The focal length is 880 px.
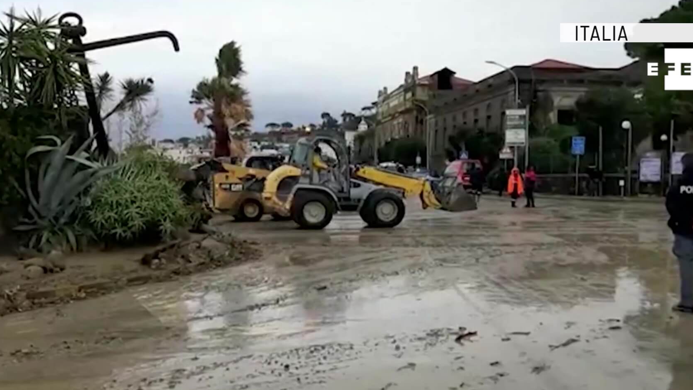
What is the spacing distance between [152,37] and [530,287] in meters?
9.44

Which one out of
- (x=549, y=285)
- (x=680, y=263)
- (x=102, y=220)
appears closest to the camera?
(x=680, y=263)

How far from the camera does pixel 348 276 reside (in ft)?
40.9

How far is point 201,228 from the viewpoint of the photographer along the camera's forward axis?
58.3ft

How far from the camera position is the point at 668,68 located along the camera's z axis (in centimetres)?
4254

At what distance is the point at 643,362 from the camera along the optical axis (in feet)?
23.3

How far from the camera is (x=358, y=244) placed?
672 inches

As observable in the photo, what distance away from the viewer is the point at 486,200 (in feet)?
130

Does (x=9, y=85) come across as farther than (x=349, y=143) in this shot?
No

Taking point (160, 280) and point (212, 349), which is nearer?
point (212, 349)

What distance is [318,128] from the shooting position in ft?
89.7

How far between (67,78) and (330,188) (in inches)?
327

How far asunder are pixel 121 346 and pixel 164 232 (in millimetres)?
6844

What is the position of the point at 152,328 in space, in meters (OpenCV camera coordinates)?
(-1.93, 1.33, 8.71)

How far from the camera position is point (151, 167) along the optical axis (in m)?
15.4

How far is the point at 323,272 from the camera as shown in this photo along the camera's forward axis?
12954 mm

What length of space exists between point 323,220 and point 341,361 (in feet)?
44.7

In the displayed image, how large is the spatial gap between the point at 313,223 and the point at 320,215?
9.9 inches

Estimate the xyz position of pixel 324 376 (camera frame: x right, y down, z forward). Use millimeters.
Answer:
(-167, 1392, 6729)

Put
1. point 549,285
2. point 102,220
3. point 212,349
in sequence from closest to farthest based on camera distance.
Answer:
1. point 212,349
2. point 549,285
3. point 102,220

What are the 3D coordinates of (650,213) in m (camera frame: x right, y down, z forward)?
(9.84, 0.61, 28.49)

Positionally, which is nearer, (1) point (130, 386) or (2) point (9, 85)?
(1) point (130, 386)

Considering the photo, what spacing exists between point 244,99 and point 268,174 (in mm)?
20671
